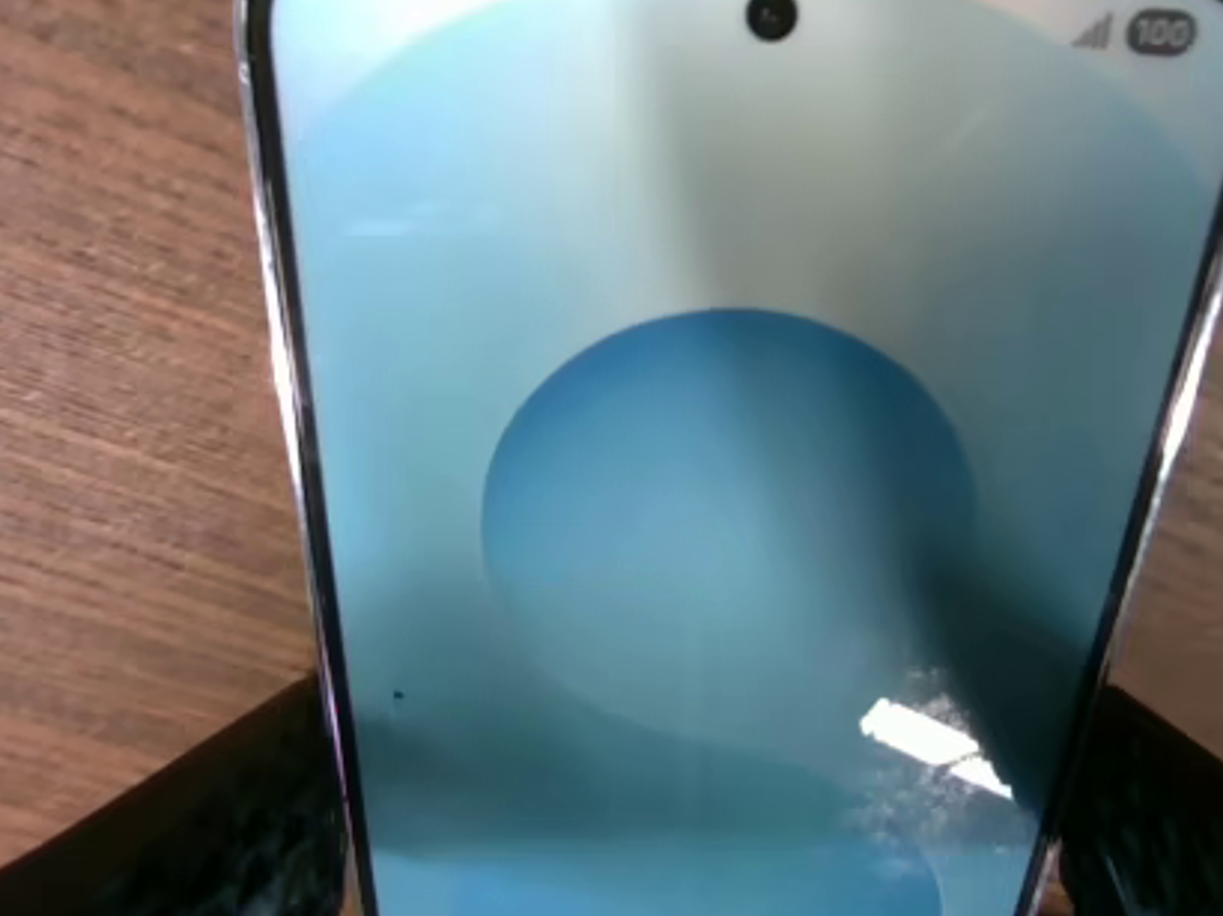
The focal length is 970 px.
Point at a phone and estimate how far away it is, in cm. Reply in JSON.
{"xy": [753, 201], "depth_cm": 6.7}
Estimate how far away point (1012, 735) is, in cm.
8.6
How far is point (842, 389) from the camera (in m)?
0.07
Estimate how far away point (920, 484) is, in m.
0.08
